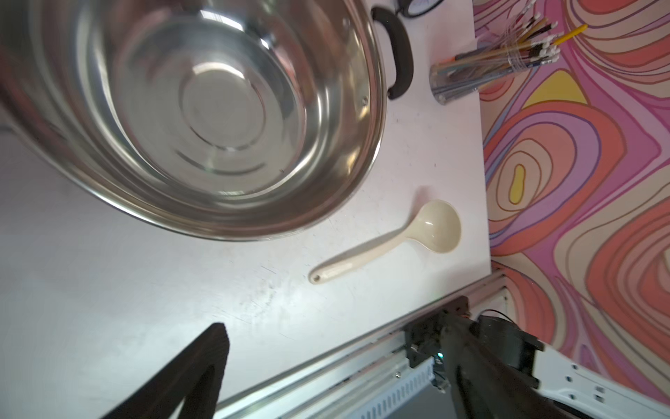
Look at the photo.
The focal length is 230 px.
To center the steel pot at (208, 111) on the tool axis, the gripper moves 0.139 m left and 0.059 m up.
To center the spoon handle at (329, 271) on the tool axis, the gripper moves 0.010 m left and 0.136 m down.
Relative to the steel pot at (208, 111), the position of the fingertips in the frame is lower.
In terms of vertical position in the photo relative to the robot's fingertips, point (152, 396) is further down.
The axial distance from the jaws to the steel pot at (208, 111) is 0.207 m.
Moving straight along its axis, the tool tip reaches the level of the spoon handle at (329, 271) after 0.192 m.
